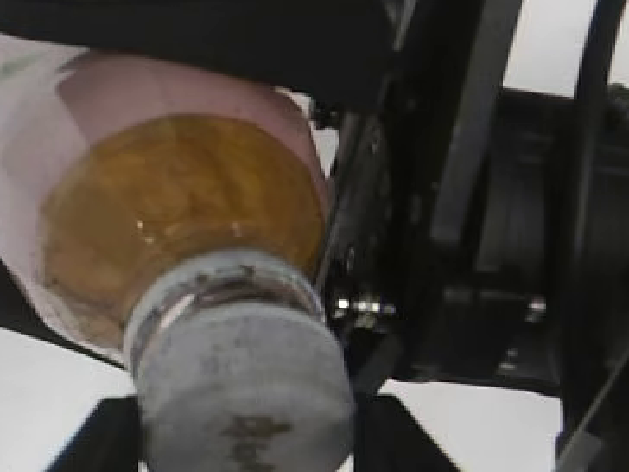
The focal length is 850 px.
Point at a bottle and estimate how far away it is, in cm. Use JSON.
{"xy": [158, 199], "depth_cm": 13.5}
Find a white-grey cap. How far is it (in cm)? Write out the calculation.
Location: (234, 358)
Endpoints: (139, 397), (343, 359)
Span in the image = √((343 − 139)² + (397 − 359)²) = 208 px
True span ≈ 2.7 cm
Distance = focal length × true span ÷ span in the image = 850 × 2.7 ÷ 208 = 11.0 cm
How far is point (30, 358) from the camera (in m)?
0.37
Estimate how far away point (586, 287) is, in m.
0.16
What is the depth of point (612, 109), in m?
0.17
